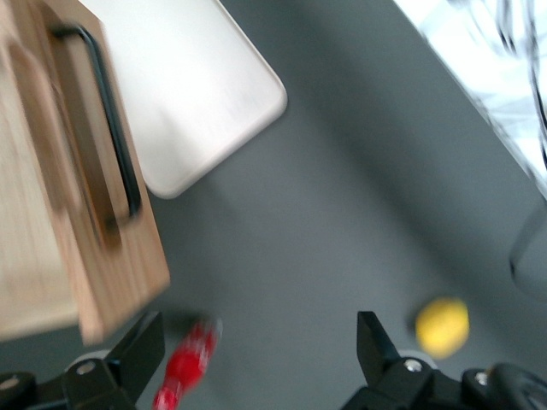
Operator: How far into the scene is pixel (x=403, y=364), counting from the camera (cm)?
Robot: Approx. 9.6 centimetres
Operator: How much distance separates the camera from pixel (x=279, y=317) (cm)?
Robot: Approx. 55.6 centimetres
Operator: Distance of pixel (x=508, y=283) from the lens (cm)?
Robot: Approx. 53.3 centimetres
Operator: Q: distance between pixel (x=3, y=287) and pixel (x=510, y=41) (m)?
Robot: Approx. 0.718 metres
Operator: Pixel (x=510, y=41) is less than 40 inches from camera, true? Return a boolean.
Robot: True
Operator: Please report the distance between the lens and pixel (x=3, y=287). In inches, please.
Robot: Approx. 11.8 inches
